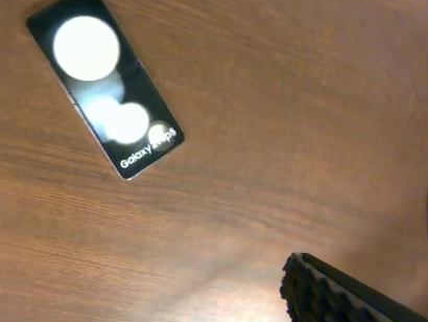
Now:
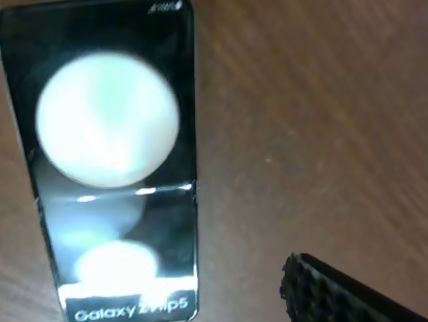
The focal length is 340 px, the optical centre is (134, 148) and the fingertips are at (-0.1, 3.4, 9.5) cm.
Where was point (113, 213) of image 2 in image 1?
[110, 90]
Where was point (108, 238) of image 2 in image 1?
[114, 105]
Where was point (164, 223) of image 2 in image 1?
[137, 87]
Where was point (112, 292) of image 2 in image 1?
[131, 137]
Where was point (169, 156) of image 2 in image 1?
[122, 54]
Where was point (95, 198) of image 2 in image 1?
[98, 85]
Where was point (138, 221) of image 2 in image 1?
[124, 90]
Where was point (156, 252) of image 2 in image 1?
[142, 105]
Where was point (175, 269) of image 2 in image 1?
[157, 112]
